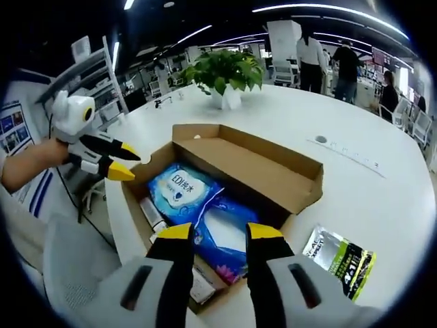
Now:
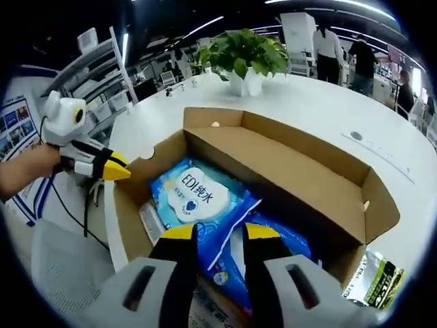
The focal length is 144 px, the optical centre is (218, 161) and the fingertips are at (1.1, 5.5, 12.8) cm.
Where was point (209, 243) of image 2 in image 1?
[191, 218]
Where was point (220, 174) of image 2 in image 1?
[199, 173]
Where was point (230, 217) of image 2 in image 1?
[204, 200]
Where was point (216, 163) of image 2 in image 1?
[196, 166]
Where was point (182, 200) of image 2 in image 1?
[172, 192]
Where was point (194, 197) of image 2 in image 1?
[181, 190]
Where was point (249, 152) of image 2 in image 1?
[219, 158]
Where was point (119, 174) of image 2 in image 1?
[123, 176]
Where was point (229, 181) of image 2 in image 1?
[204, 178]
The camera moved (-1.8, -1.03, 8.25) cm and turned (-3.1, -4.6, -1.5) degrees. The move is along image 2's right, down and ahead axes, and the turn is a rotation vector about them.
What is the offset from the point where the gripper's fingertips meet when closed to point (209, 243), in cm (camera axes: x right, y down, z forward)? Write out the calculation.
Match in image 1: (191, 218)
Lens distortion: too large to triangulate
Estimated depth ≈ 13.4 cm
Right of the camera ≈ -0.9 cm
Down from the camera ≈ 8.6 cm
Offset = (right, down, depth) - fingertips = (-0.9, 8.6, 13.4) - (1.1, 5.5, 12.8) = (-2.0, 3.1, 0.6) cm
Between the fingers? no
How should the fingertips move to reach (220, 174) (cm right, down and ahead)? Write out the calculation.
Match in image 1: (199, 173)
Lens distortion: small
With the camera's turn undone = (199, 173) rotated by (3.1, 4.6, 1.5) degrees = (211, 165)
Parallax in x = 211 - 220 = -9 px, too small to triangulate
Estimated depth ≈ 19.9 cm
Right of the camera = (x - centre x) * depth / focal length = (220 - 218) * 19.9 / 144 = 0.3 cm
Down from the camera = (y - centre y) * depth / focal length = (174 - 161) * 19.9 / 144 = 1.8 cm
Offset = (right, down, depth) - fingertips = (0.3, 1.8, 19.9) - (1.1, 5.5, 12.8) = (-0.8, -3.7, 7.1) cm
Between the fingers? no
